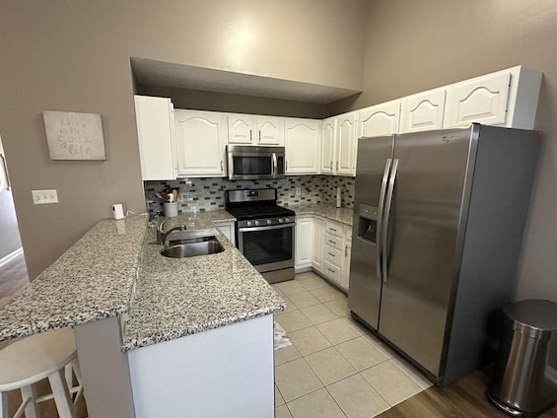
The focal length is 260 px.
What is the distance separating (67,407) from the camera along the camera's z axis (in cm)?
102

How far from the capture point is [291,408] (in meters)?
1.63

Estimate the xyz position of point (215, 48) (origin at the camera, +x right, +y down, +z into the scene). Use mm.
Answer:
(-564, -1429, 2298)

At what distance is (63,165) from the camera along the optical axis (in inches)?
81.7

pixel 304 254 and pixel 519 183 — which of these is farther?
pixel 304 254

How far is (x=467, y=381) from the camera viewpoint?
1856 mm

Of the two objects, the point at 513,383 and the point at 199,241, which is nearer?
the point at 513,383

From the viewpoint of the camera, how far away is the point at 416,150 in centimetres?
174

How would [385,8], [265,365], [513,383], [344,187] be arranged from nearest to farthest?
[265,365]
[513,383]
[385,8]
[344,187]

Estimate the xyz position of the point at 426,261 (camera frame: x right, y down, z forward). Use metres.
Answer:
(1.00, 0.36, 1.74)

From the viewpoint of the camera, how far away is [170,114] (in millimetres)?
2408

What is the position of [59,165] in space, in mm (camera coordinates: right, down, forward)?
(-1773, -354, 2064)

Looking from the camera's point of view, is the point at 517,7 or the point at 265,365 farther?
the point at 517,7

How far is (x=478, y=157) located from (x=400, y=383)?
160 centimetres

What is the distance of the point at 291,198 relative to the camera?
3.84 meters

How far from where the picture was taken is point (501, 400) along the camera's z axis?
1.63m

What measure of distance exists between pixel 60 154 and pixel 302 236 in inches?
102

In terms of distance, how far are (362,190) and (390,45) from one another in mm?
1749

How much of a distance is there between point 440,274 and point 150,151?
2545mm

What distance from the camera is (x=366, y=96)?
3116 millimetres

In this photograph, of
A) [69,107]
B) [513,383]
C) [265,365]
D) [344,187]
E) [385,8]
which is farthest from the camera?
[344,187]

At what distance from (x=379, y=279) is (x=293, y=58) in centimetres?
227

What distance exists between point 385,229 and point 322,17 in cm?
232
